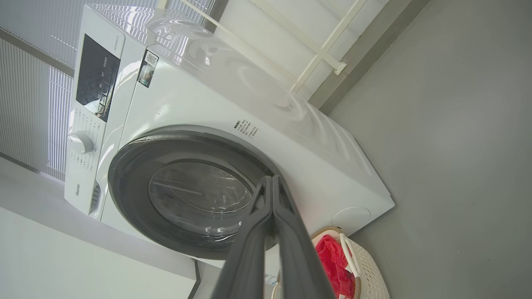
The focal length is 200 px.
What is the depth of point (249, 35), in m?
1.136
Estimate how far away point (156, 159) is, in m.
0.454
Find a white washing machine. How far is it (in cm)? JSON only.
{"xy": [189, 126], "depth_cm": 43.2}
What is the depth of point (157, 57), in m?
0.367
